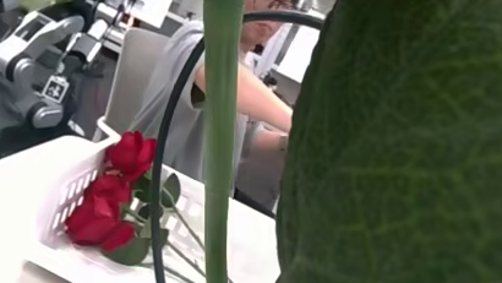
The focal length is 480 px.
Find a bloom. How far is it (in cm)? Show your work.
Pixel: (132, 154)
Opposite edges: (117, 170), (148, 138)
Size in the image = sqrt((148 - 117)^2 + (170 - 138)^2) = 45 px
Physical size: about 7.0 cm
Distance = focal length * physical size / size in the image = 480 * 7.0 / 45 = 74.7 cm
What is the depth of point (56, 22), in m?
2.181
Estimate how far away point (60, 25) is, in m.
2.167
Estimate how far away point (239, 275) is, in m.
0.798
